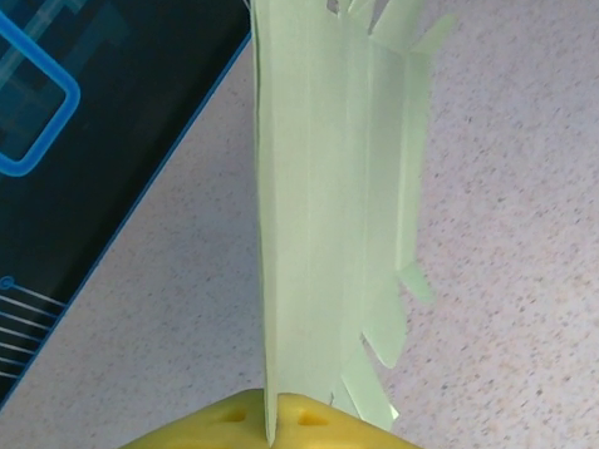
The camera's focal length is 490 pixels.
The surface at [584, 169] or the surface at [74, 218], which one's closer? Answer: That's the surface at [584, 169].
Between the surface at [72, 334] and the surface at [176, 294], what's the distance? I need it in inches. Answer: The distance is about 6.2 in.
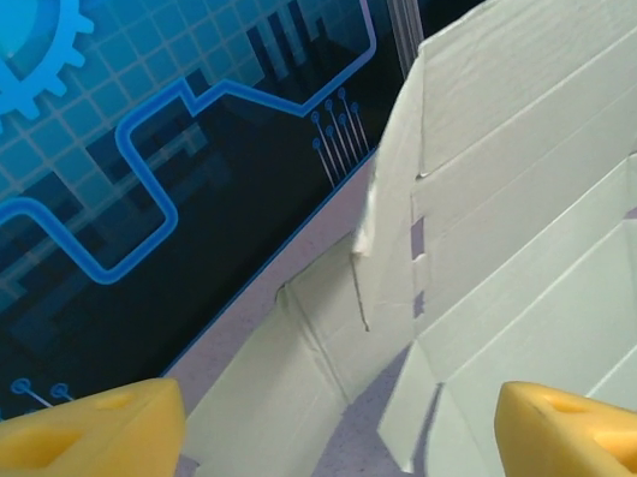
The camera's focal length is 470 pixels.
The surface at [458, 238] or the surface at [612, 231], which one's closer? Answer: That's the surface at [458, 238].
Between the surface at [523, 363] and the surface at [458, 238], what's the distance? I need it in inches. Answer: The distance is about 4.8 in.
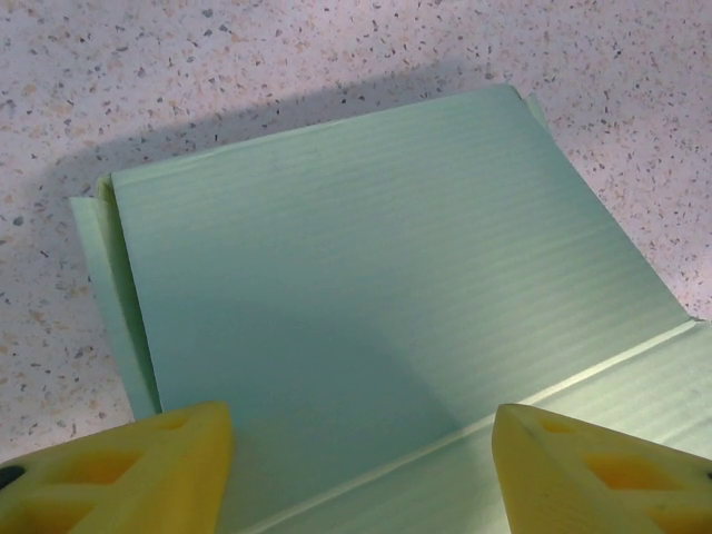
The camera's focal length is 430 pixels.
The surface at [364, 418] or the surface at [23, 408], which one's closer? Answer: That's the surface at [364, 418].
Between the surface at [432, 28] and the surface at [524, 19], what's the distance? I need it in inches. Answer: The distance is about 2.1 in.
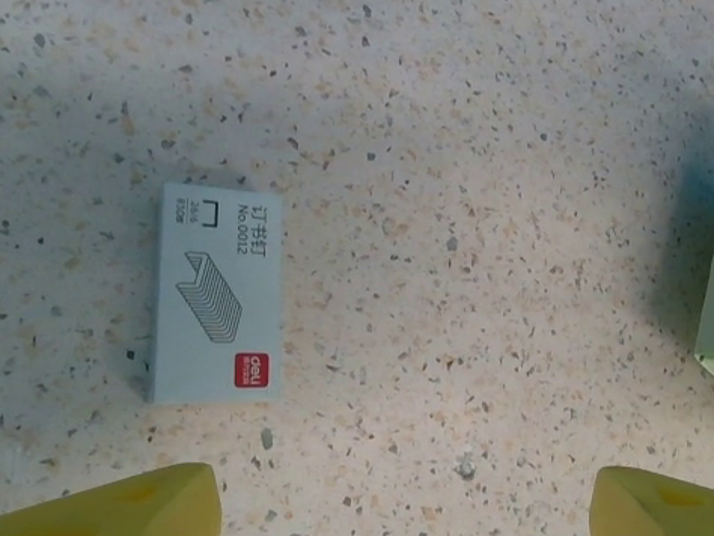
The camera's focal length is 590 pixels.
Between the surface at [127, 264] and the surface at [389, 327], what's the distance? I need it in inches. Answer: The distance is about 3.0 in.
